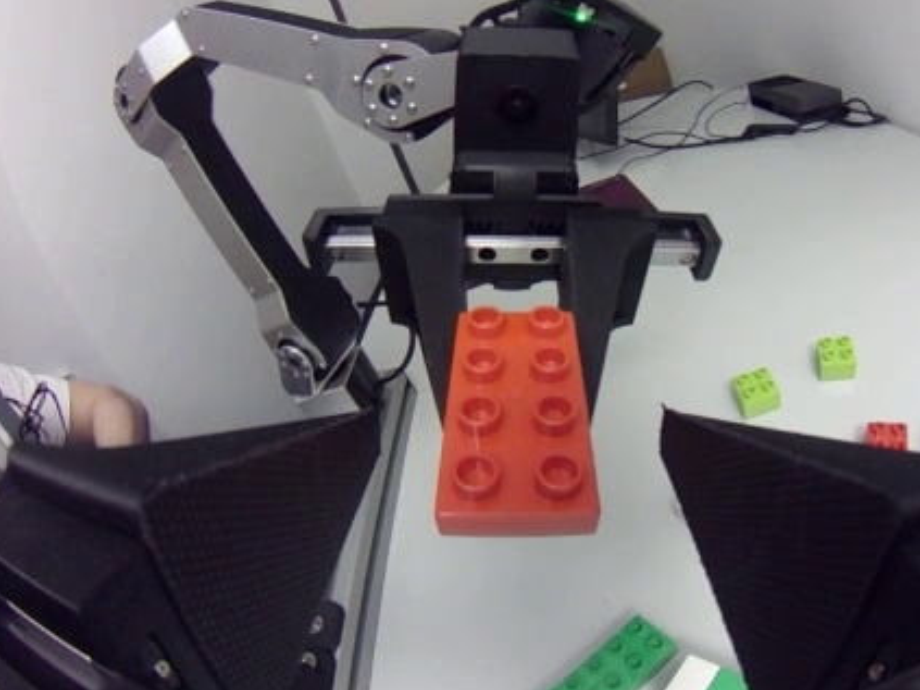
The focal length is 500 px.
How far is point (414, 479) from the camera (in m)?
0.42
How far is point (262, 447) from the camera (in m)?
0.07
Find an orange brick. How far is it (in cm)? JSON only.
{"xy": [518, 490], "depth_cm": 9.5}
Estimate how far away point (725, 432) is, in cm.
8.3
